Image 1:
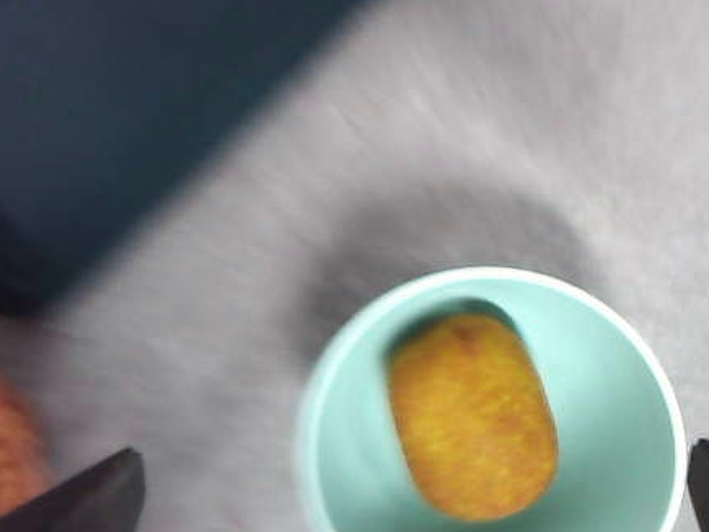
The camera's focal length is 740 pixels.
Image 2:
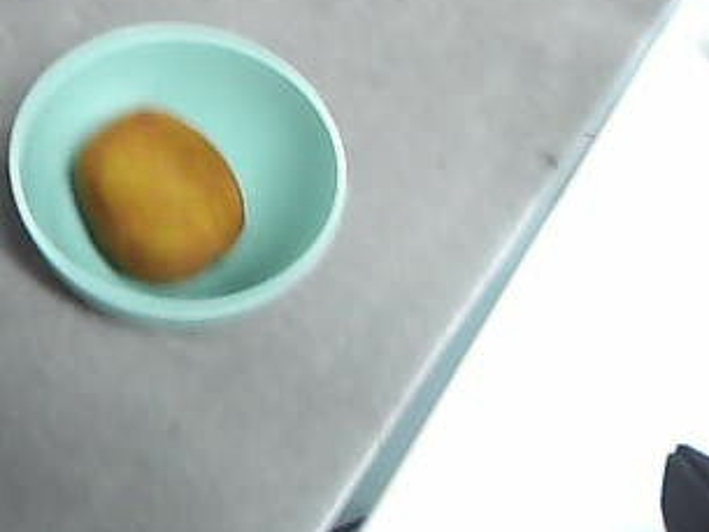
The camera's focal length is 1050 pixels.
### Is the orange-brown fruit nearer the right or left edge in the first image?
right

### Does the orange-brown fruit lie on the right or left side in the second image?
left

